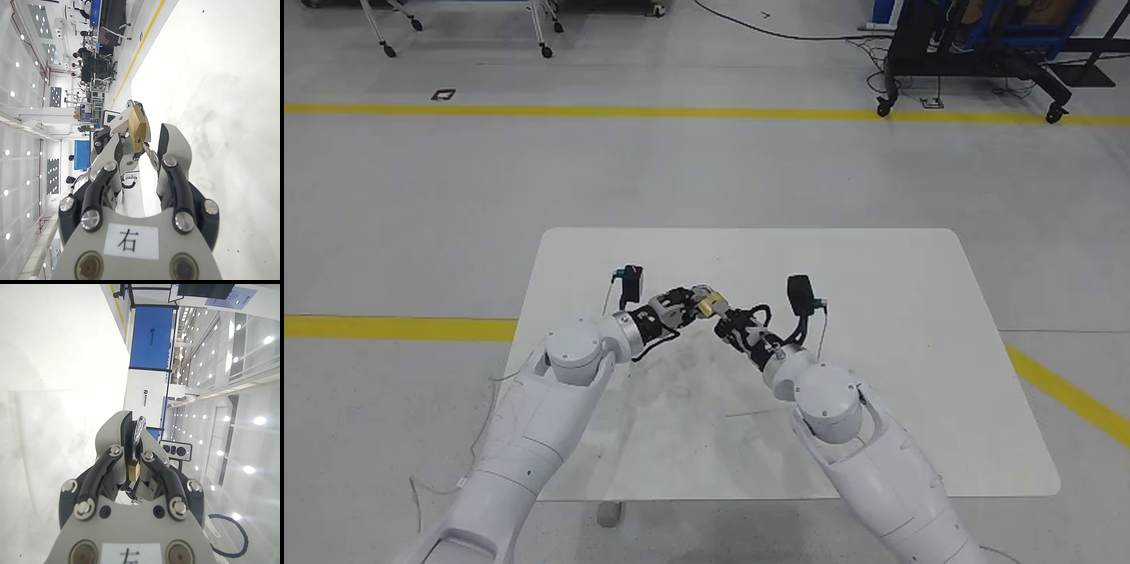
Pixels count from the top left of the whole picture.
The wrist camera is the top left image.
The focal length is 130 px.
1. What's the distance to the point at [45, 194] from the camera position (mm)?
Approximately 5633 millimetres
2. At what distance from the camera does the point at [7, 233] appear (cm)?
Approximately 363.5 centimetres
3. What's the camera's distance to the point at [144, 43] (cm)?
Approximately 211.2 centimetres
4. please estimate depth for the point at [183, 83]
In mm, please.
Approximately 279 millimetres
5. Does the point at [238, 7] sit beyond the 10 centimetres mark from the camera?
Yes
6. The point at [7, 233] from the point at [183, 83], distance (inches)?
Approximately 250.2 inches
